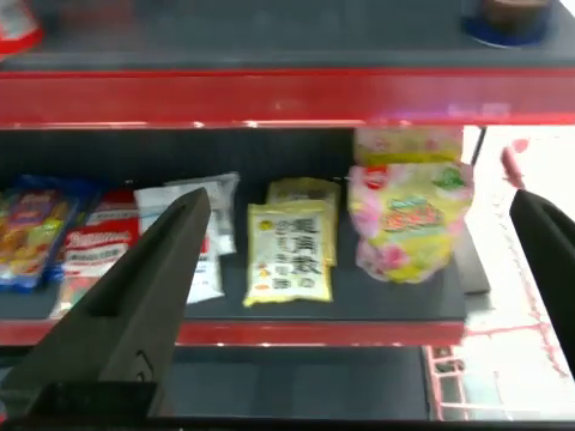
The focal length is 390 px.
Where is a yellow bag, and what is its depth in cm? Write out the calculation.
Position in the image: (291, 254)
Edges: (249, 254), (324, 250)
Size in pixels = √((324 − 249)² + (254 − 250)²) = 75 px
True size ≈ 12.1 cm
Depth = focal length × true size ÷ size in pixels = 390 × 12.1 ÷ 75 = 62.9 cm
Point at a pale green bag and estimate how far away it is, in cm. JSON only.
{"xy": [407, 222], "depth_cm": 54.3}
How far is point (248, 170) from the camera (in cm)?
74.4
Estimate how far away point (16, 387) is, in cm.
6.0
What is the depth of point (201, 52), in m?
0.272
